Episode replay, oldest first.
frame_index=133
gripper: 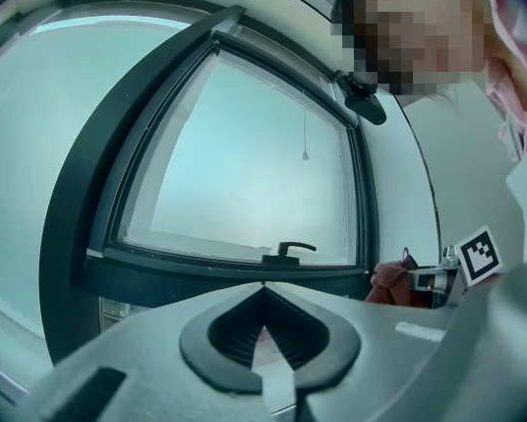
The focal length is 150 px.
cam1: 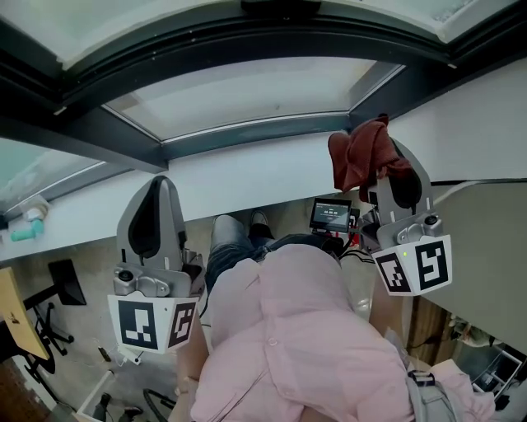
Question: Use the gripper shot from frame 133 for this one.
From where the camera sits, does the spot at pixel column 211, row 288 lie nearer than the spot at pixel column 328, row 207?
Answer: yes

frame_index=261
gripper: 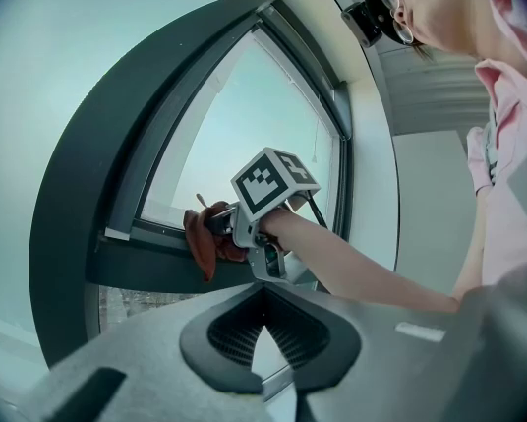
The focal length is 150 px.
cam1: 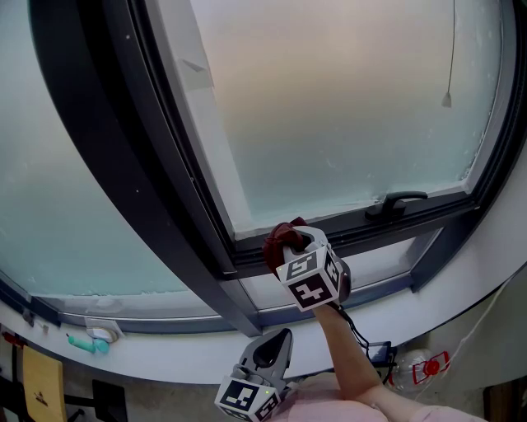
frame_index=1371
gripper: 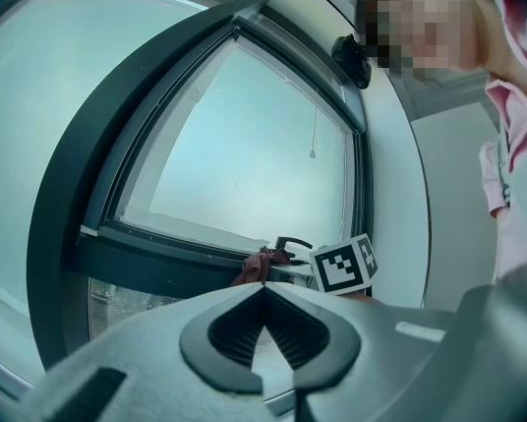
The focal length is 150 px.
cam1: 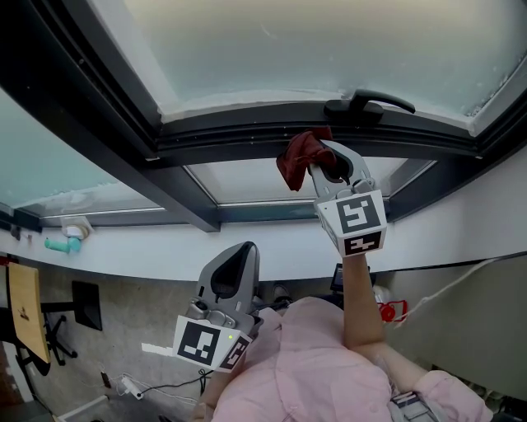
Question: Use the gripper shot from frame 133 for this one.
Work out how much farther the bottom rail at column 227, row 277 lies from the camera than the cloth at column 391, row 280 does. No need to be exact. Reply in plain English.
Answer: From the viewpoint, the bottom rail at column 227, row 277 is farther than the cloth at column 391, row 280 by approximately 10 centimeters.

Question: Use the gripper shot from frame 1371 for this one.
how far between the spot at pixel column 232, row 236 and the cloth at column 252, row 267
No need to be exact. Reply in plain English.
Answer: The cloth at column 252, row 267 lies at a distance from the spot at pixel column 232, row 236 of about 13 centimeters.

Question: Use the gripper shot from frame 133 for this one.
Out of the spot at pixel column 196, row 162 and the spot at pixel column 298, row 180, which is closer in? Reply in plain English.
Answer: Of the spot at pixel column 196, row 162 and the spot at pixel column 298, row 180, the camera is closer to the spot at pixel column 196, row 162.

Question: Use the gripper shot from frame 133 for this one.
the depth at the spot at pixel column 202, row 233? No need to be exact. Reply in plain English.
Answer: The z-distance from the camera to the spot at pixel column 202, row 233 is 34 centimeters.

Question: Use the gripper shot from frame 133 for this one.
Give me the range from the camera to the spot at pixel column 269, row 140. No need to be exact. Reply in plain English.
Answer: The camera sees the spot at pixel column 269, row 140 at a depth of 49 centimeters.

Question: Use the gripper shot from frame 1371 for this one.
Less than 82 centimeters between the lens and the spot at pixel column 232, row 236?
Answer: yes

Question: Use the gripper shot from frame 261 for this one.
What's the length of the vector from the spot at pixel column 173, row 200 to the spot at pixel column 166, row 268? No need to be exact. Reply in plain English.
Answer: distance from the spot at pixel column 173, row 200 to the spot at pixel column 166, row 268 is roughly 13 centimeters

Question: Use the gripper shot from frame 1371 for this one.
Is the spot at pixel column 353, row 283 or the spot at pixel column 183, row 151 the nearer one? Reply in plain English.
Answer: Looking at the spot at pixel column 353, row 283 and the spot at pixel column 183, row 151, the camera sits closer to the spot at pixel column 353, row 283.

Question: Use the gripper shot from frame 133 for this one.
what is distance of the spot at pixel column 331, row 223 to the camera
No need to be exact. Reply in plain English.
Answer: The distance between the lens and the spot at pixel column 331, row 223 is 58 centimeters.

